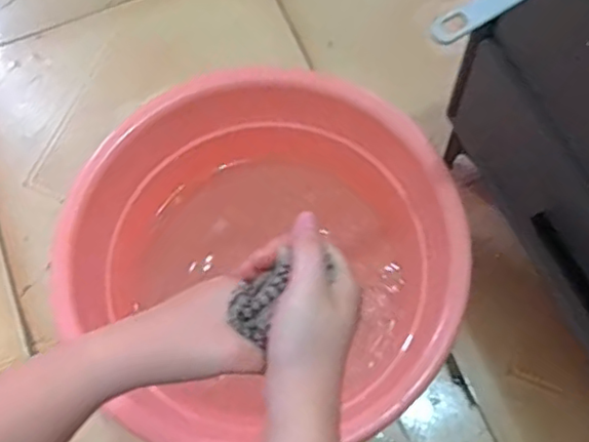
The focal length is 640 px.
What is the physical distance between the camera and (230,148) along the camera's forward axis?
2.777ft

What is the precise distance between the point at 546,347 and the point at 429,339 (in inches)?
7.87

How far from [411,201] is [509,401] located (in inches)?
10.95

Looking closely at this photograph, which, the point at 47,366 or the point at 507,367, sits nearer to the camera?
the point at 47,366

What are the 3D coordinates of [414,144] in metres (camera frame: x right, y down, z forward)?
(0.135, -0.087, 0.722)

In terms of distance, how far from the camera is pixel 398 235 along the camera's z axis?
0.833 m

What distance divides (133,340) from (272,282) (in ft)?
0.299

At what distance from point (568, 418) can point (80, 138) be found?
0.739 m

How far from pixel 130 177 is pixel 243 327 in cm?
42.1

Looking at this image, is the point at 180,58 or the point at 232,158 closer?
the point at 232,158

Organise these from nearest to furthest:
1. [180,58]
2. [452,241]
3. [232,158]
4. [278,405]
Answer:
[278,405]
[452,241]
[232,158]
[180,58]

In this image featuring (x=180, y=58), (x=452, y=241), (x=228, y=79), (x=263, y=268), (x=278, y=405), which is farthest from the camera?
(x=180, y=58)

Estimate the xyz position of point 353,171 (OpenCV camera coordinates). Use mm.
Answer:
(79, -65, 849)

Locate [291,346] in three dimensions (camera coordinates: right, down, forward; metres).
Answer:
(-0.001, 0.070, 0.356)

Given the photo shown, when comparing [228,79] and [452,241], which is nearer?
[452,241]

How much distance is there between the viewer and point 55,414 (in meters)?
0.365

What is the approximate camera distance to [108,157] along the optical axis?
743 mm

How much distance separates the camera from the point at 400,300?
80.3 centimetres

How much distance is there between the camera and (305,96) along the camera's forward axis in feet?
2.438

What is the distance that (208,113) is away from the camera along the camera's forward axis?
76.3cm

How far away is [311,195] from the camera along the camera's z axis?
86.5 cm

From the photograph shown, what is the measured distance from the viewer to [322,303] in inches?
14.39

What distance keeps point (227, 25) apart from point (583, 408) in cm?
70.8
